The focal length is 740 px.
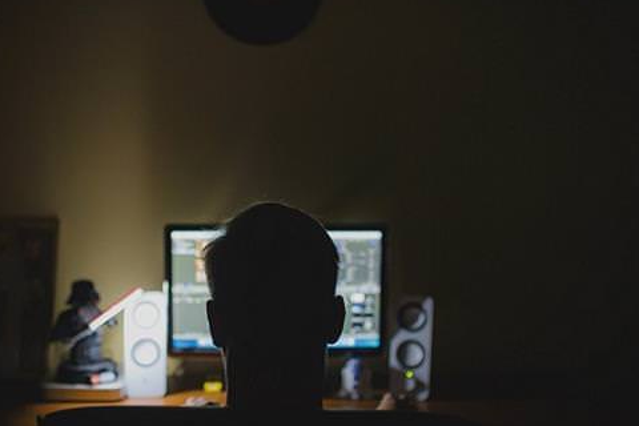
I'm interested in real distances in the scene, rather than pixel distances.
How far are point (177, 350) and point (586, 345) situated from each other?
121 cm

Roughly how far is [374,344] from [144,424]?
1.14m

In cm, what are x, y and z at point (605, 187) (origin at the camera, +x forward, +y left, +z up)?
(228, -85, 8)

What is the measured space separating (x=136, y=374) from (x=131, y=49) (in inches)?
36.6

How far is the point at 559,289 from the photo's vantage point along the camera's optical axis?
228 cm

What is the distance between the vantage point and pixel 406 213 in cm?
224

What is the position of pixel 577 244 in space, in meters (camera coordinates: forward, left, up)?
(2.28, -0.77, -0.09)

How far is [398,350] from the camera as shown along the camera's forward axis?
2.08m

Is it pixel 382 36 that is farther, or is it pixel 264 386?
pixel 382 36

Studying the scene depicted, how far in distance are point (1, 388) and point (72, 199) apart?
1.87 feet

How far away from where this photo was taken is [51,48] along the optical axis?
2.11 meters

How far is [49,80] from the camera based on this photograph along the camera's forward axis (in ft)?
6.95

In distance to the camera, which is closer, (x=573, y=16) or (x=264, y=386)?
(x=264, y=386)

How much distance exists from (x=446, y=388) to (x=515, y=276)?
397mm

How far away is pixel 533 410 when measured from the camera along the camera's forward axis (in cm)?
202

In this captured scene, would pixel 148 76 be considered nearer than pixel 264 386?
No

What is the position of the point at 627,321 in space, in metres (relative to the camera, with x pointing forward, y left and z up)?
(2.29, -0.92, -0.32)

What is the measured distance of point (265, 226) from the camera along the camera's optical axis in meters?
1.20

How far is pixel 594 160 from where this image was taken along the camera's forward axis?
7.46 ft

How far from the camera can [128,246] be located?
2.17 m

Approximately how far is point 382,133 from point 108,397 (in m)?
1.08
